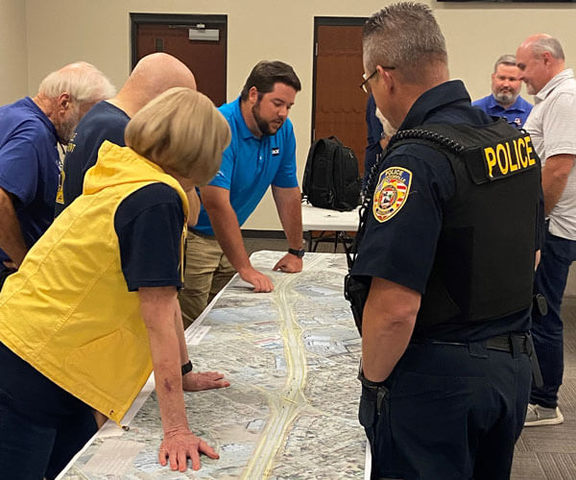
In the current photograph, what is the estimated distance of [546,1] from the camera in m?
6.59

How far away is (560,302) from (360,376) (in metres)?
1.89

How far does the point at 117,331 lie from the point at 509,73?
3979mm

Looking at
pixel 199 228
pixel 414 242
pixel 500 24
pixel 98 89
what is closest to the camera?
pixel 414 242

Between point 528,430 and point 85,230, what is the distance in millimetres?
2447

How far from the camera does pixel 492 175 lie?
1.24m

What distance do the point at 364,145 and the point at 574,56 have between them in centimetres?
225

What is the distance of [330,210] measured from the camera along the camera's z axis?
434 cm

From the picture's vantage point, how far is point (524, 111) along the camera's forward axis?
4719mm

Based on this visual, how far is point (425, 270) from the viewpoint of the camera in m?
1.22

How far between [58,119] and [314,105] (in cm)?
499

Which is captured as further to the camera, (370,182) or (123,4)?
(123,4)

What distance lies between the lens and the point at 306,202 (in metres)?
4.64

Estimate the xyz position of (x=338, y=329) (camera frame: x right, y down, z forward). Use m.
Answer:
(0.16, 0.28, 2.07)

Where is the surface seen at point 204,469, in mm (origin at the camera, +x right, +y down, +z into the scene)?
(-155, 423, 1232)

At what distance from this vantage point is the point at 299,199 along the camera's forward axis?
3.04 meters

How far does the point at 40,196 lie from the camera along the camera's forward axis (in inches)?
89.2

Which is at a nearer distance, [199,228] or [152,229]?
[152,229]

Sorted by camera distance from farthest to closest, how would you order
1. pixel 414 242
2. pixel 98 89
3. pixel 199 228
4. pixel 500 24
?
pixel 500 24 → pixel 199 228 → pixel 98 89 → pixel 414 242

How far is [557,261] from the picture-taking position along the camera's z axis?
115 inches

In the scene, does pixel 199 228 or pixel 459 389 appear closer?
pixel 459 389

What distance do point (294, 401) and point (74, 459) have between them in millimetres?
511

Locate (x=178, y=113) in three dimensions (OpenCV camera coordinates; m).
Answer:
(-0.20, -0.23, 1.24)
